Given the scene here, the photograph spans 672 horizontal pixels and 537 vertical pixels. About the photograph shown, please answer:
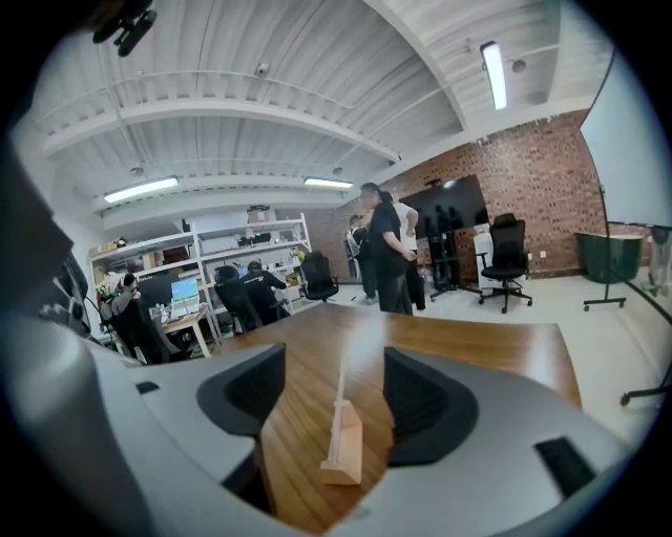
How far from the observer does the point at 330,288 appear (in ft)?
8.737

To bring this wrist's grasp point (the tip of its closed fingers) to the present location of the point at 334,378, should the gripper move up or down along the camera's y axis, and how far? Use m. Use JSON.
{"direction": "down", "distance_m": 0.205}

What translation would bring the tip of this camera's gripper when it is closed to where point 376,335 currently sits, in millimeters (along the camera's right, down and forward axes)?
(134, 163, 363)

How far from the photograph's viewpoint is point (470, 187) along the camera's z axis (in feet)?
5.550

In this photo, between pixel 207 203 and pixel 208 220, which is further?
pixel 208 220

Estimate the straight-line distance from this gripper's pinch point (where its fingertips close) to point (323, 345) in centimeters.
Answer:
42.6

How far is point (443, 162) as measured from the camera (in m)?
2.343

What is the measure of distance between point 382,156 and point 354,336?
12.775 feet

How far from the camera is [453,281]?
239.1cm

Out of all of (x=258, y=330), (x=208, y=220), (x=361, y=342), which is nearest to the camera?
(x=361, y=342)

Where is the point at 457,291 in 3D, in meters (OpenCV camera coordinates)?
(1.999, 0.399, 2.229)

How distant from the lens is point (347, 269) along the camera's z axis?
16.330 feet

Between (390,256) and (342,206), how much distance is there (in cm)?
389.5

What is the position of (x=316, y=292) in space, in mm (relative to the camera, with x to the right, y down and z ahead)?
(-336, 436, 2694)

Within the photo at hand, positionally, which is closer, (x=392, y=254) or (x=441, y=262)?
(x=392, y=254)

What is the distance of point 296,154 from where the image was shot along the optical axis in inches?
97.65

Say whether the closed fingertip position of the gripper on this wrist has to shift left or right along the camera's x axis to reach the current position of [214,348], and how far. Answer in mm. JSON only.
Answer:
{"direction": "left", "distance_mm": 1708}

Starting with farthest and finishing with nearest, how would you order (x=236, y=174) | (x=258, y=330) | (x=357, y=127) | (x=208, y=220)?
(x=208, y=220)
(x=236, y=174)
(x=357, y=127)
(x=258, y=330)

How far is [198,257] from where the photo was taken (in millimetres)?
1976

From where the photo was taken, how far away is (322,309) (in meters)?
0.842

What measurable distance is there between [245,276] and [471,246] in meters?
3.559

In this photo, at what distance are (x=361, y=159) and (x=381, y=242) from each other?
9.484 ft

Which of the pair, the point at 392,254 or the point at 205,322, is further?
the point at 205,322

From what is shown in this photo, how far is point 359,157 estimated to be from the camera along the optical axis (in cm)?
300.3

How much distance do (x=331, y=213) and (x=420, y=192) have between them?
335.5cm

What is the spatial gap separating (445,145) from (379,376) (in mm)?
3739

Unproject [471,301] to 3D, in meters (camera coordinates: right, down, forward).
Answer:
(1.862, 0.476, 1.757)
